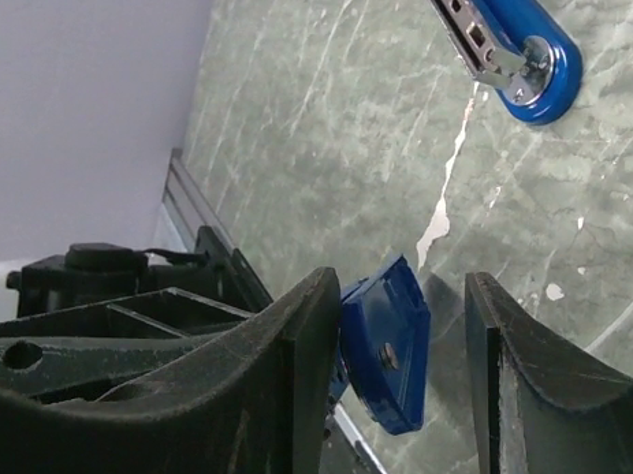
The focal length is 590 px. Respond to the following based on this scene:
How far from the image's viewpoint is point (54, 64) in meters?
0.69

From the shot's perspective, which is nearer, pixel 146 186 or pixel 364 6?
pixel 364 6

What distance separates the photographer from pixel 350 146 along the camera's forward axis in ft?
1.21

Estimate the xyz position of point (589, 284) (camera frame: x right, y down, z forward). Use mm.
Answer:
(98, 18, 202)

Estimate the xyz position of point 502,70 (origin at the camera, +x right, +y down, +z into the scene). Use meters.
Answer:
(0.070, -0.063, 0.215)

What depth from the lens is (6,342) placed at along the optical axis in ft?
0.62

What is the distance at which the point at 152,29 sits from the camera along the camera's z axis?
70.4 centimetres

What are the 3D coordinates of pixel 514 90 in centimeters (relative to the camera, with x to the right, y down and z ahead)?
(8.0, -5.9, 22.8)

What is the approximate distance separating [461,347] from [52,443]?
0.773 feet

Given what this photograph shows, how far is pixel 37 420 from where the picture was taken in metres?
0.04

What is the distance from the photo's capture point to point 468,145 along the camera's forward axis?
268 mm

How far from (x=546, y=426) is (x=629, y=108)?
0.18 meters

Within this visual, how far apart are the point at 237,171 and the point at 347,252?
0.23m

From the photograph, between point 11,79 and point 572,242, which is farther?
point 11,79

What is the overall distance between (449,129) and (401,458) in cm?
16.6

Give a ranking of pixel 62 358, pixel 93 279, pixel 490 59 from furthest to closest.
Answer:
pixel 93 279
pixel 490 59
pixel 62 358

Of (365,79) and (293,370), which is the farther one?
(365,79)

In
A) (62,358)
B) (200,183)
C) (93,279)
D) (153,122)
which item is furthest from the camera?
(153,122)

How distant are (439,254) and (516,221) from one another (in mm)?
53

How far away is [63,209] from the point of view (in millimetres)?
750

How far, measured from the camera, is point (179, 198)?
72.6cm

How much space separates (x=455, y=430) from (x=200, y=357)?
19.6 cm

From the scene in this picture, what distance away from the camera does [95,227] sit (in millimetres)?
773
